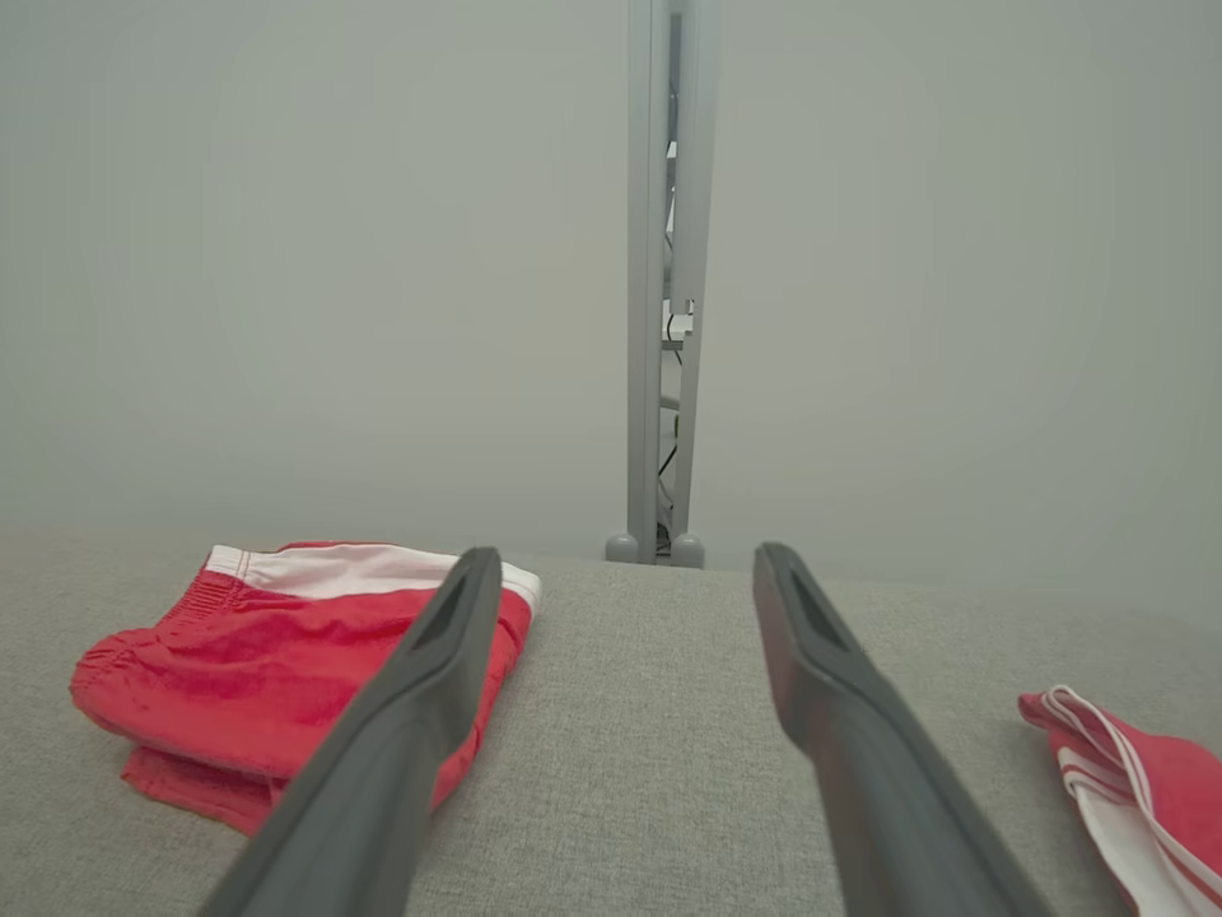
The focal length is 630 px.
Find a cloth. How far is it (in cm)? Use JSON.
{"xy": [225, 685], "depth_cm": 24.4}
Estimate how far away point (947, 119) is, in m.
0.52
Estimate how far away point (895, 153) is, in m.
0.54
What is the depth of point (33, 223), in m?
0.63
